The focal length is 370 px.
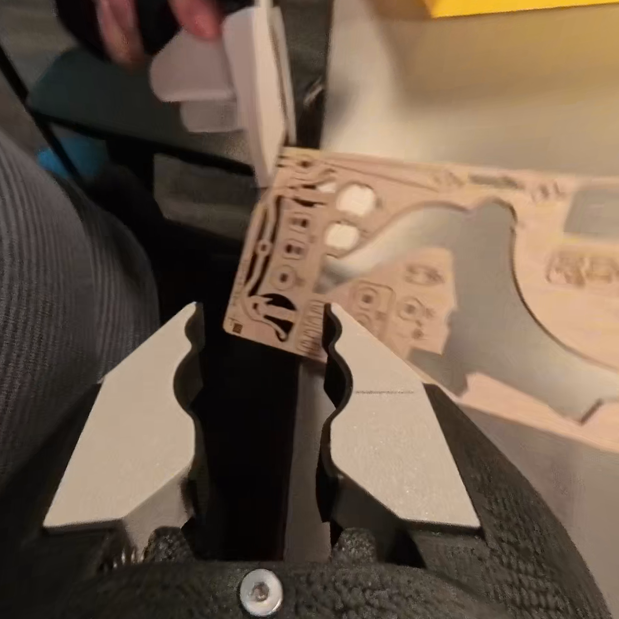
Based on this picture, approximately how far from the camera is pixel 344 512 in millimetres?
70

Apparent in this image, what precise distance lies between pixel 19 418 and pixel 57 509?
66 mm

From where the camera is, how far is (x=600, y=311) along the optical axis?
0.140 m

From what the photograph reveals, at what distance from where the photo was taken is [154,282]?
0.716ft

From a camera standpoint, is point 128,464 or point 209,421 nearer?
point 128,464

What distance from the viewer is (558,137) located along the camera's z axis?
0.803 ft

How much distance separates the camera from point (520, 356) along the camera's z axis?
181 millimetres

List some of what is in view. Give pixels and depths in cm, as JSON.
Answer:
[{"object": "thin wooden parts sheet", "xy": [535, 305], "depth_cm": 14.4}, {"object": "grey desk", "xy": [535, 93], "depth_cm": 25.9}]

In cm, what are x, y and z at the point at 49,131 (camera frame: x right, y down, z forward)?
(-27.5, -18.3, 36.5)

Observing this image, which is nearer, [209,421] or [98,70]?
[209,421]

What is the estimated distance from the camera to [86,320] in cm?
13.6

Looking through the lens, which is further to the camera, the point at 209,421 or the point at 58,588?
the point at 209,421

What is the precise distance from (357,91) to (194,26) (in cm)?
11.4

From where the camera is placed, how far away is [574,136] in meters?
0.247

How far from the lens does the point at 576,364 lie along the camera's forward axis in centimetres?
18.3

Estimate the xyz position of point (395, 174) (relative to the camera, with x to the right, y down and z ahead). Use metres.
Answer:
(0.033, -0.054, 0.162)

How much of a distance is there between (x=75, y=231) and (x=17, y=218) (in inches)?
1.59

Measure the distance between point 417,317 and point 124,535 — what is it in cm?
12.6
